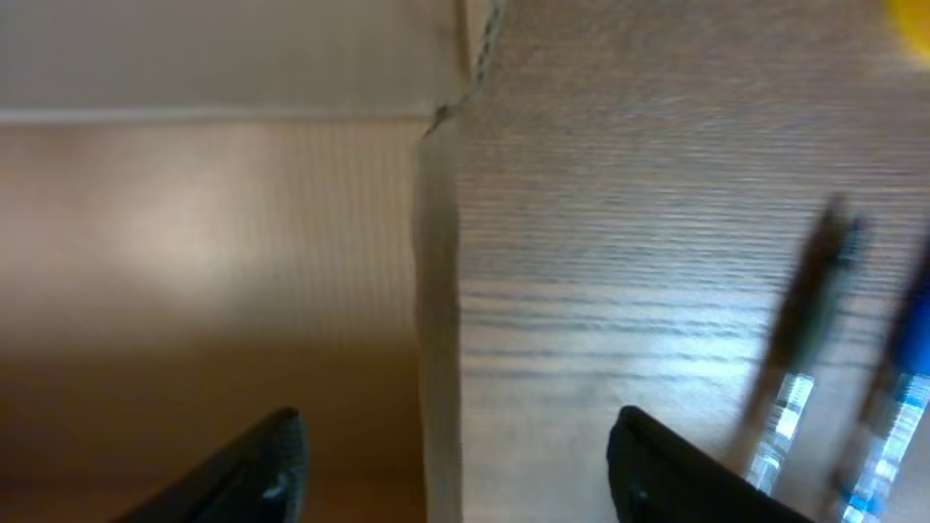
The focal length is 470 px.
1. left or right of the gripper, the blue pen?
right
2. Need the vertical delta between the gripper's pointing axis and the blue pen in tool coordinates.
down by 81 mm
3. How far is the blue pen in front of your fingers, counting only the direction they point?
61 mm
